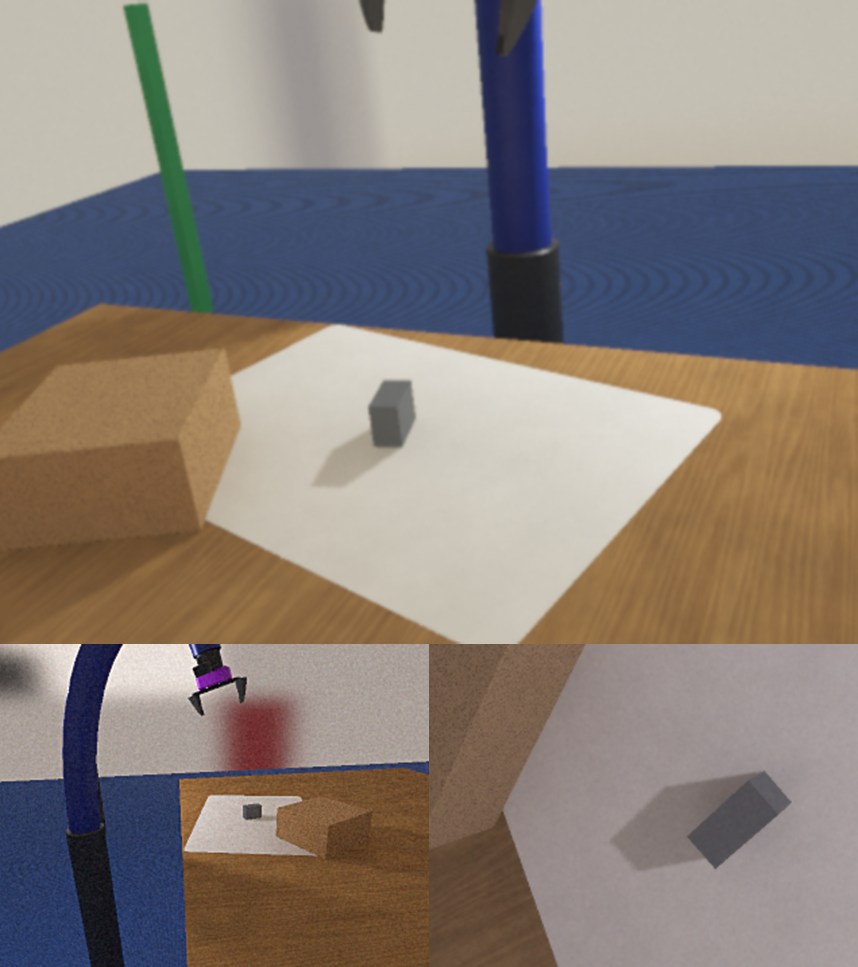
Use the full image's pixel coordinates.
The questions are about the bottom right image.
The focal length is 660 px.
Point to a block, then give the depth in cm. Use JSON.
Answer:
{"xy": [739, 819], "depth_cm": 34.6}

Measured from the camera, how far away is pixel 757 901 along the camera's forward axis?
38.8 centimetres

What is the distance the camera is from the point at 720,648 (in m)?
0.370

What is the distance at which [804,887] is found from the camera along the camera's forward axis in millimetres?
375

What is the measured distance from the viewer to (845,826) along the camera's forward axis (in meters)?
0.359
